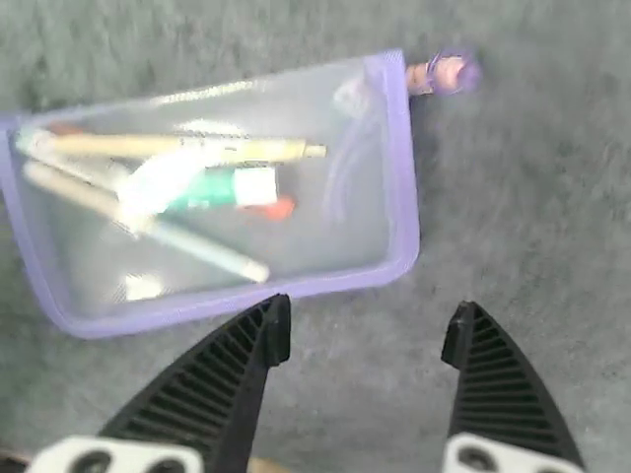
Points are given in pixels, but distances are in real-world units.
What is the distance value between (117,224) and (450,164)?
201 mm

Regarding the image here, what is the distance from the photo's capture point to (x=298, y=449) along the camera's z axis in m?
0.28

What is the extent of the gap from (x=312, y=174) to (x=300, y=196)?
0.01m

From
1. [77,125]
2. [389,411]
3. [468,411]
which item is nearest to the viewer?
[468,411]

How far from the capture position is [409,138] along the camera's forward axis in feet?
0.88

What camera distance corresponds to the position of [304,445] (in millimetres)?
279

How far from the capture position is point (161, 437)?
7.6 centimetres

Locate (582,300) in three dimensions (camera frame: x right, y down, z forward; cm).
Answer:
(16.4, 4.0, 28.5)

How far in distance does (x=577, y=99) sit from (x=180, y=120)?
24.0cm

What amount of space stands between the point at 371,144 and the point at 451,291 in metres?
0.10

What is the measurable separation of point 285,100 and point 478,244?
0.484 feet

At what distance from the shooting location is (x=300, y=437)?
27.8 cm

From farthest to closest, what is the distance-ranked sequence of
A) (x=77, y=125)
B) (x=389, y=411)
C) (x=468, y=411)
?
(x=389, y=411) → (x=77, y=125) → (x=468, y=411)

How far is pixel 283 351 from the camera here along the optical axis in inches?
4.65

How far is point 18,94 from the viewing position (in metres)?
0.25

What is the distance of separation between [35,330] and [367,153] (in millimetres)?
222

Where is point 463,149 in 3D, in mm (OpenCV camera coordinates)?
(85, -54, 272)

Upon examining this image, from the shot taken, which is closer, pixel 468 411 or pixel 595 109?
pixel 468 411

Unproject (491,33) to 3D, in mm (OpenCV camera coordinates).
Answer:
(100, -123, 269)

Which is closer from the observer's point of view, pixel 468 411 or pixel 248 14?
pixel 468 411

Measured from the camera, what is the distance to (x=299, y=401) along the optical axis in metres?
0.28

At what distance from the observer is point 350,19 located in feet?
0.86
